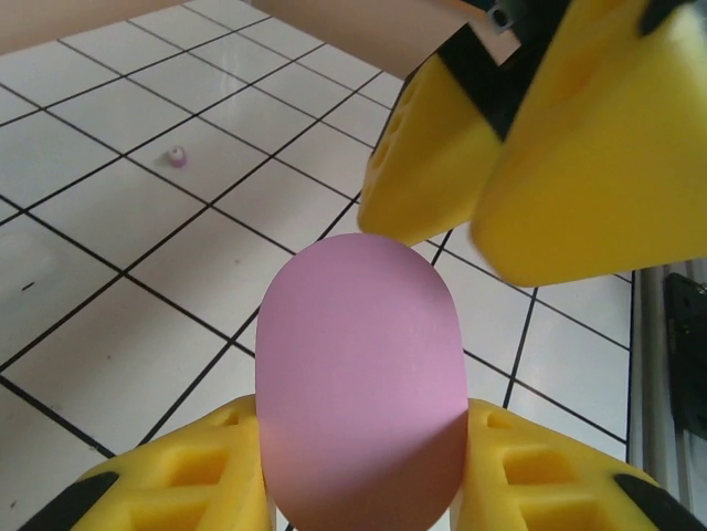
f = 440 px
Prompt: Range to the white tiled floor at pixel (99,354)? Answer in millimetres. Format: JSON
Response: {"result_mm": 286}

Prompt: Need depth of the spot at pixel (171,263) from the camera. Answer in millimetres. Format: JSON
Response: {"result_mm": 345}

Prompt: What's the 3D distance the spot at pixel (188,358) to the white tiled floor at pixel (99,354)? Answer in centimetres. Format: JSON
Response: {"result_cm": 5.6}

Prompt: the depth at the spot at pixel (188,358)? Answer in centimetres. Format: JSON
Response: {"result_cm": 29.9}

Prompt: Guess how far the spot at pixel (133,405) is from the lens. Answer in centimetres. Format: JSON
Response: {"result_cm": 27.2}

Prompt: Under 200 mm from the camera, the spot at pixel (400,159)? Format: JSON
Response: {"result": true}

